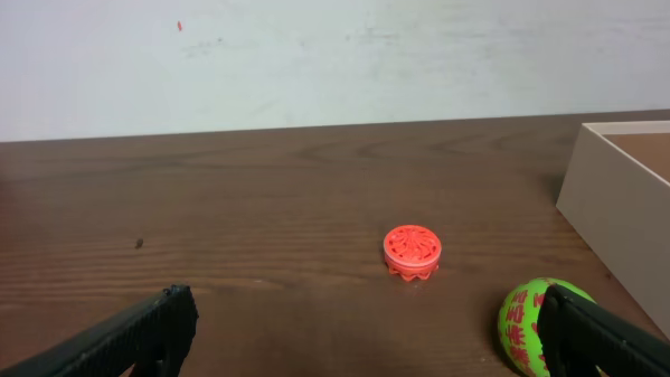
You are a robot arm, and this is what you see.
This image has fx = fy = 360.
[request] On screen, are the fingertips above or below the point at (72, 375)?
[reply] In the image, the fingertips are above the point at (72, 375).
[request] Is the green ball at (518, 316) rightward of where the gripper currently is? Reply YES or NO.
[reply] YES
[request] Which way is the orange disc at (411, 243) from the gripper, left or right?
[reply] The orange disc at (411, 243)? right.
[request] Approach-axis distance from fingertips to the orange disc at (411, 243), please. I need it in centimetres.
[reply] About 20.1cm along the axis.
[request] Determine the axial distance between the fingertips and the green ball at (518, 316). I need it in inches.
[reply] 3.9in in the pointing direction.
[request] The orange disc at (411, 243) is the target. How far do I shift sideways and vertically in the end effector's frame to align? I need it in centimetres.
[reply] Shift 4.5cm to the right and 12.9cm down.
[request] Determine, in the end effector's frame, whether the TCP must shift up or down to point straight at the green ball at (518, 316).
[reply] Move down.
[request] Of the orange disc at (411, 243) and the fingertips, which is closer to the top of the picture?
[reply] The orange disc at (411, 243) is nearer the top of the picture than the fingertips.
